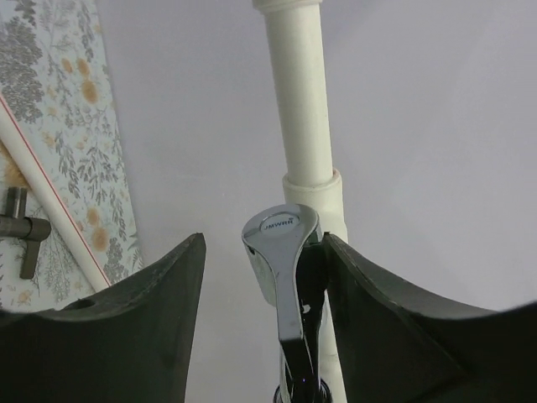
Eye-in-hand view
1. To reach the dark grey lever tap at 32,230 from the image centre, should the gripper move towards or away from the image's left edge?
towards
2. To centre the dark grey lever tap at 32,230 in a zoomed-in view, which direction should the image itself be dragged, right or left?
right
